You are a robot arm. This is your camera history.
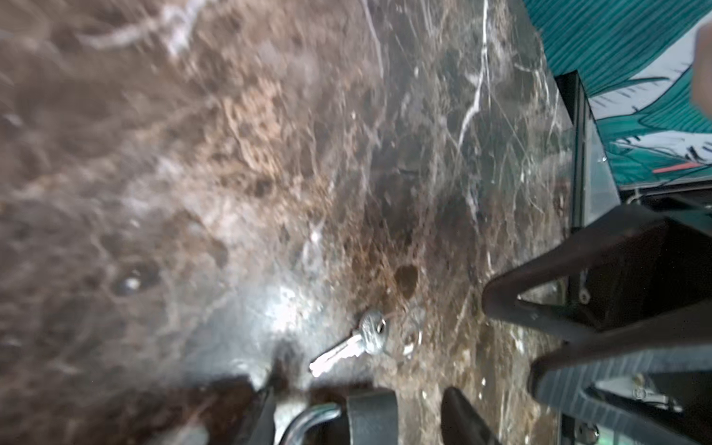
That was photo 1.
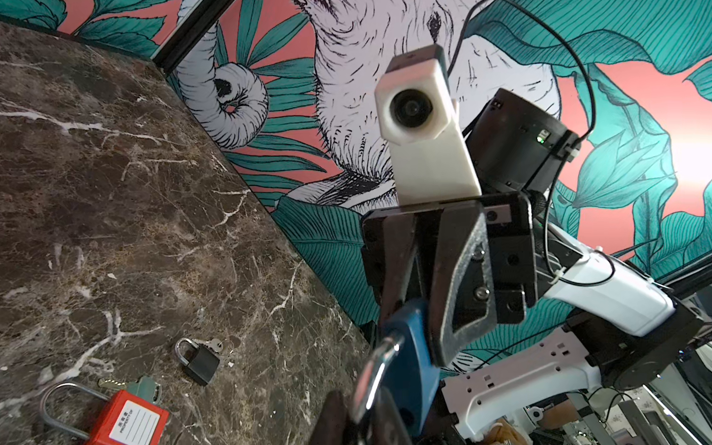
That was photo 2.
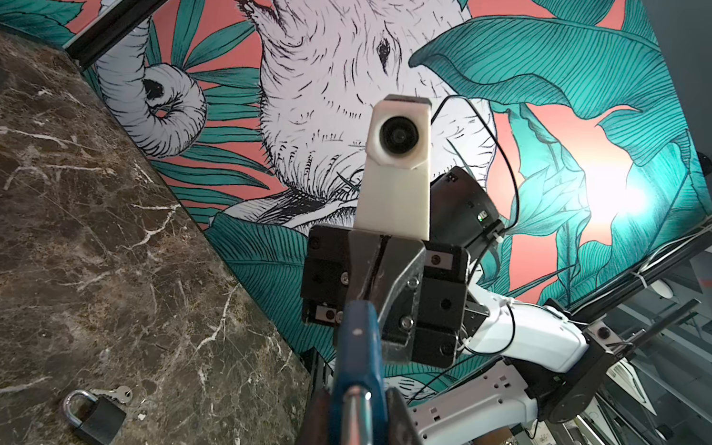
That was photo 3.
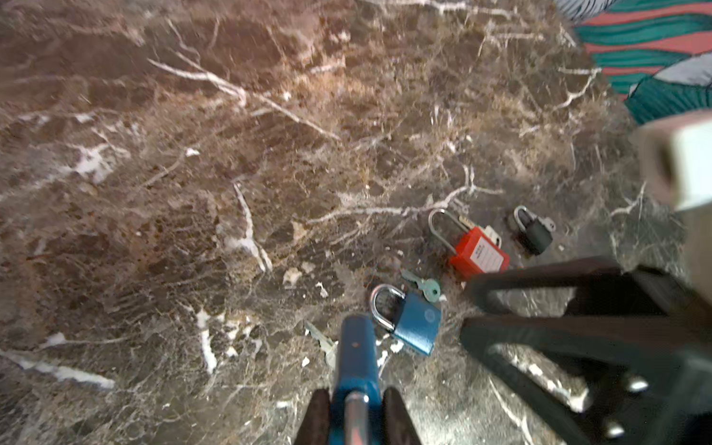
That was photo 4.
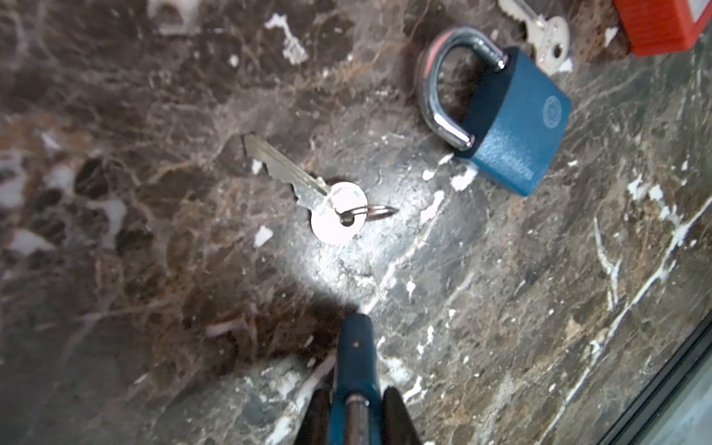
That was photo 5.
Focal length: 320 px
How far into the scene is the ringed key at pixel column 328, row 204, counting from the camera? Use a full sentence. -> Measured from the camera, the ringed key at pixel column 328, row 204 is 0.100 meters away.
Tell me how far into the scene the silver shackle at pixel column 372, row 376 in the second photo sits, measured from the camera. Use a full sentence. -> From the look of it, the silver shackle at pixel column 372, row 376 in the second photo is 0.089 meters from the camera.
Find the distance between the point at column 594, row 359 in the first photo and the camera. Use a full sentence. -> Relative to the camera, the point at column 594, row 359 in the first photo sits at a depth of 0.098 meters.
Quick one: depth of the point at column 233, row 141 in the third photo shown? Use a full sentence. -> The depth of the point at column 233, row 141 in the third photo shown is 0.660 meters.
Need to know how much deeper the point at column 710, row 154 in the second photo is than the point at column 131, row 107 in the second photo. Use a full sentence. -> How much farther the point at column 710, row 154 in the second photo is than the point at column 131, row 107 in the second photo from the camera: 0.122 meters.
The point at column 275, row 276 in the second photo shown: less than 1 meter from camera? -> Yes
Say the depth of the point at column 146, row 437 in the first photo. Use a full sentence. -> Measured from the camera, the point at column 146, row 437 in the first photo is 0.078 meters away.
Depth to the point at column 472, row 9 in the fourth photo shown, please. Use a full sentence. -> The point at column 472, row 9 in the fourth photo shown sits 0.462 meters from the camera.
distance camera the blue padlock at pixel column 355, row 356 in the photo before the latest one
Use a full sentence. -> The camera's distance to the blue padlock at pixel column 355, row 356 in the photo before the latest one comes out to 0.090 meters.
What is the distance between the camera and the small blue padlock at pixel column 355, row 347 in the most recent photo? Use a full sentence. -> Along the camera's viewing axis, the small blue padlock at pixel column 355, row 347 in the most recent photo is 0.095 meters out.
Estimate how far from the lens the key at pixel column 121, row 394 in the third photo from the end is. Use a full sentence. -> Measured from the camera, the key at pixel column 121, row 394 in the third photo from the end is 0.312 meters away.
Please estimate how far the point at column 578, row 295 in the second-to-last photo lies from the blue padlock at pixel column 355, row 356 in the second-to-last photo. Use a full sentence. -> As the crow flies, the point at column 578, row 295 in the second-to-last photo to the blue padlock at pixel column 355, row 356 in the second-to-last photo is 0.149 meters.
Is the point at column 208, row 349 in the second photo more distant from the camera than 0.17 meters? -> Yes
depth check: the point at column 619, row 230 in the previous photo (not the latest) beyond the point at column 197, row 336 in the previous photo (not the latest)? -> Yes
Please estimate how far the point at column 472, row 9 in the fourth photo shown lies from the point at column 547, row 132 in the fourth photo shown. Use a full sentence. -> The distance from the point at column 472, row 9 in the fourth photo shown to the point at column 547, row 132 in the fourth photo shown is 0.198 meters.
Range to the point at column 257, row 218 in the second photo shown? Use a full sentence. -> The point at column 257, row 218 in the second photo shown sits 0.625 meters from the camera.
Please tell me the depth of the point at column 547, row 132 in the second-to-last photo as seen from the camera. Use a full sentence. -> Along the camera's viewing axis, the point at column 547, row 132 in the second-to-last photo is 0.431 meters out.
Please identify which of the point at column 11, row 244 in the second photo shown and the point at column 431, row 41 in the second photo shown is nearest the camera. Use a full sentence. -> Of the two, the point at column 11, row 244 in the second photo shown and the point at column 431, row 41 in the second photo shown, the one nearest the camera is the point at column 11, row 244 in the second photo shown.
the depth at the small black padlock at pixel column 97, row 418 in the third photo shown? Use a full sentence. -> In camera coordinates, the small black padlock at pixel column 97, row 418 in the third photo shown has a depth of 0.273 meters.
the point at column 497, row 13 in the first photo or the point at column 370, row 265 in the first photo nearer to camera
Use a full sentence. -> Of the point at column 497, row 13 in the first photo and the point at column 370, row 265 in the first photo, the camera is closer to the point at column 370, row 265 in the first photo.
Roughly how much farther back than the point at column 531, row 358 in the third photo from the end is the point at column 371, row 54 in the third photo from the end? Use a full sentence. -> The depth of the point at column 371, row 54 in the third photo from the end exceeds that of the point at column 531, row 358 in the third photo from the end by 0.267 meters.
